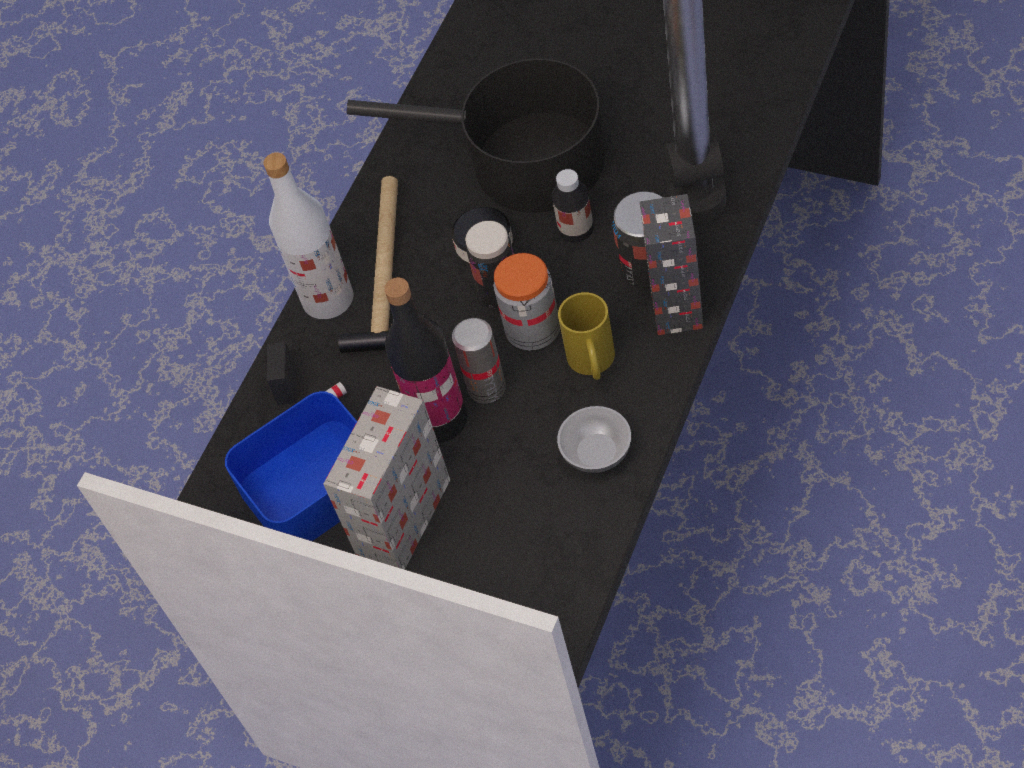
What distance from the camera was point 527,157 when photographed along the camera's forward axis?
2.61 meters

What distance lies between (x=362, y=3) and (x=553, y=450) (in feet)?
5.89

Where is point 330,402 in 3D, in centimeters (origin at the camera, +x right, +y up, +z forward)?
(-24.5, -2.5, 235.4)

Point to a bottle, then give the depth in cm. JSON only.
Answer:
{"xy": [423, 362], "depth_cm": 220.1}

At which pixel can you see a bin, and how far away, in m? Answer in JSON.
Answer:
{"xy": [293, 466], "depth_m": 2.364}

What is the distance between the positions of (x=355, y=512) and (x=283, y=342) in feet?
1.18

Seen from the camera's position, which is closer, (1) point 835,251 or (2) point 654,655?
(2) point 654,655

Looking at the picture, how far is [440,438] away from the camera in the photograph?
2.35 m

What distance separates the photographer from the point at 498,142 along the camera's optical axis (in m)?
2.63

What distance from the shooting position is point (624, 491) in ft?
7.46

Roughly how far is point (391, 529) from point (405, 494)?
0.156ft

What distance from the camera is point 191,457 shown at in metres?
3.22

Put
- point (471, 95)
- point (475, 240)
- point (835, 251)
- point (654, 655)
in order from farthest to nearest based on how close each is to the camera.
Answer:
point (835, 251)
point (654, 655)
point (471, 95)
point (475, 240)

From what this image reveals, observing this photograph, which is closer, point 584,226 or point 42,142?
point 584,226

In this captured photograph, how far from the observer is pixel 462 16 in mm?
2797

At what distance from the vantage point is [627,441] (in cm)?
228.6

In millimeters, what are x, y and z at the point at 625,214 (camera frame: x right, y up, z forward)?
(154, 230, 2375)

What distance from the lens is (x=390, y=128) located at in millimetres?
2685

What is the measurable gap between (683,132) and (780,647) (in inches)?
36.84
